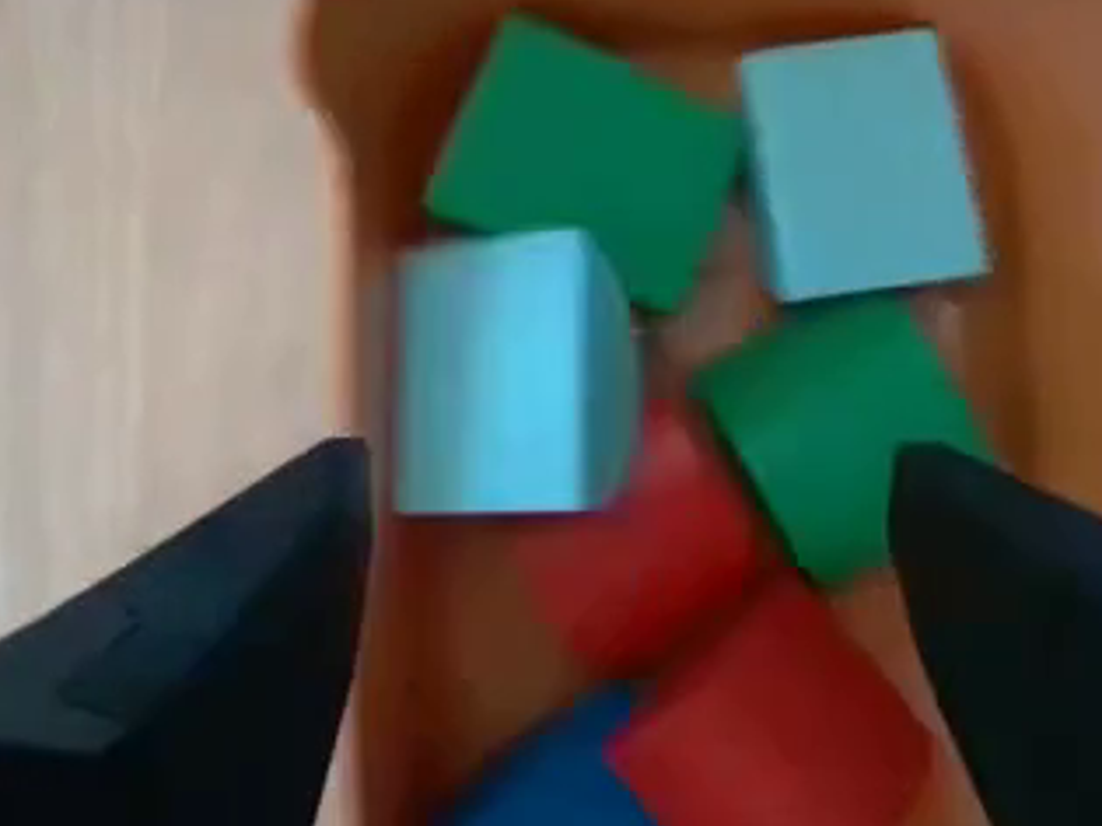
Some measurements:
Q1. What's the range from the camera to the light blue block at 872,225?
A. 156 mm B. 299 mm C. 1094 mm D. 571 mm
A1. A.

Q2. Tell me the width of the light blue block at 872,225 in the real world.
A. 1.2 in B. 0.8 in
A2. A.

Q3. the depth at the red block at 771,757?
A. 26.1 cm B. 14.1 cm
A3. B.

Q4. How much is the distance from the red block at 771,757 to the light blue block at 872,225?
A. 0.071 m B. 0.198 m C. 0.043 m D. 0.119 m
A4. A.

